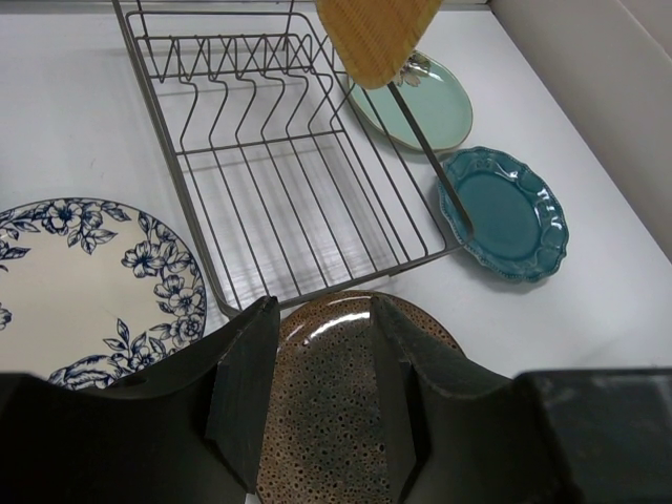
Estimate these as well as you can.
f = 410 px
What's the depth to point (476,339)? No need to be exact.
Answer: About 470 mm.
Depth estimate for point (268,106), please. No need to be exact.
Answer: Around 518 mm.
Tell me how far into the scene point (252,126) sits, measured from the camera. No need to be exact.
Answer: Its depth is about 497 mm.
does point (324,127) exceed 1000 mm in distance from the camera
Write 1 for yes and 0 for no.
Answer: 0
